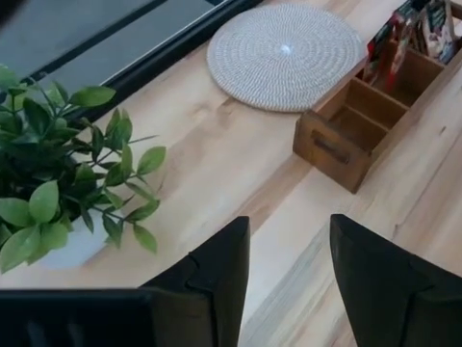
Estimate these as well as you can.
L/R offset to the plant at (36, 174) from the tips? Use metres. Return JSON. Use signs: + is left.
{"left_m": 0.154}

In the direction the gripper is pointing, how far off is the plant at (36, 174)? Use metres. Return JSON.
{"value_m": 0.086}

